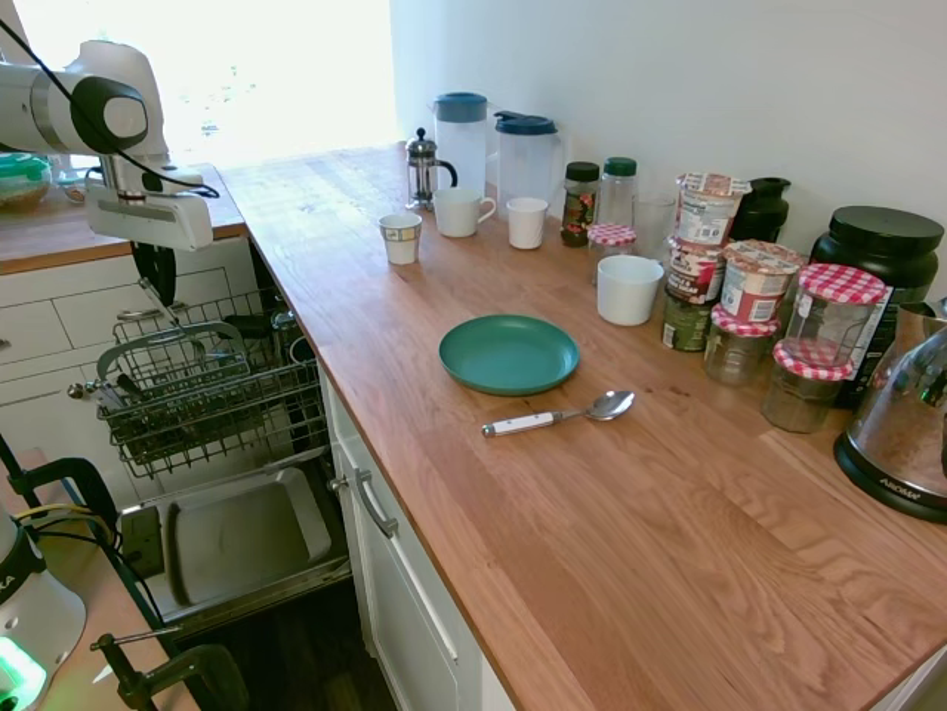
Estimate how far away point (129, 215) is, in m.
0.818
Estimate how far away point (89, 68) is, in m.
0.672
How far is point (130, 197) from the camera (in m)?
0.790
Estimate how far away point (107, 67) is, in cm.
69.2
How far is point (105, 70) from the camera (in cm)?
68.8
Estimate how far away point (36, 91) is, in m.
0.645
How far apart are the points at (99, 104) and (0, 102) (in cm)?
10.6
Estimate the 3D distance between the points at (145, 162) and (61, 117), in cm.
12.4
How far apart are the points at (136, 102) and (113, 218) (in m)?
0.196
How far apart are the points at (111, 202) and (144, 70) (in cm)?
19.3
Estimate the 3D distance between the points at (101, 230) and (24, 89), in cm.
23.6
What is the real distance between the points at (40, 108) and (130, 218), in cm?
19.0
